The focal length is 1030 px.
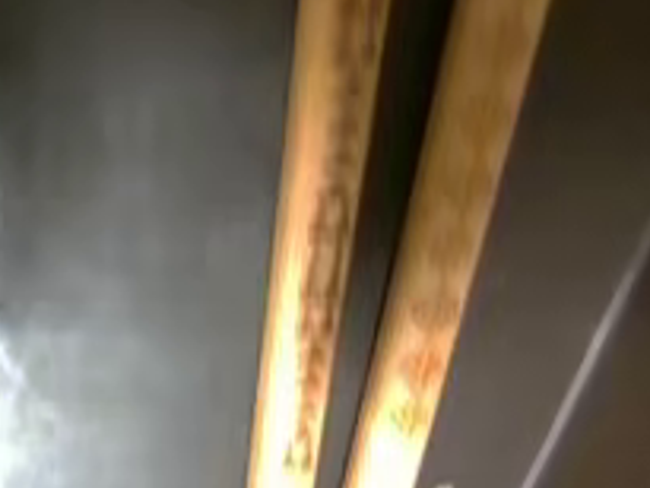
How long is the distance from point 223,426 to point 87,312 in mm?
22

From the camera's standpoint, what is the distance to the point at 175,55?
0.10m

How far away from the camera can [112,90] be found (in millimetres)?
95

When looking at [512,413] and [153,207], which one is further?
[512,413]

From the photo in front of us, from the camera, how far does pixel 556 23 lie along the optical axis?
0.10 metres

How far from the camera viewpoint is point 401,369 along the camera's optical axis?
0.379 ft

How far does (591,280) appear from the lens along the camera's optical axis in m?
0.12

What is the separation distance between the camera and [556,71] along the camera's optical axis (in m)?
0.10

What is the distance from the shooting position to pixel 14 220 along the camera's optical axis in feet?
0.33

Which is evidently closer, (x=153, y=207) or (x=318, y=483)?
(x=153, y=207)

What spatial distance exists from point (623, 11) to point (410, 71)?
2.1 cm

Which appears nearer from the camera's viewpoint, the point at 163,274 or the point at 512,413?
the point at 163,274

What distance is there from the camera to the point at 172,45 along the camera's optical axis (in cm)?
9.5

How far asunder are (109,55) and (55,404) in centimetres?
4.1

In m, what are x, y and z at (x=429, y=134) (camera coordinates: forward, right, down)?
(0.104, 0.009, -0.011)

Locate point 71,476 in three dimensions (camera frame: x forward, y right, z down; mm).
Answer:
(118, -30, 28)

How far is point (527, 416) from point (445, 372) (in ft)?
0.04

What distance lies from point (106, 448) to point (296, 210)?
0.04 meters

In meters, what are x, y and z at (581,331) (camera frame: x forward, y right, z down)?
(0.123, 0.028, 0.010)

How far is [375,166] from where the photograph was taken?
10.5 cm
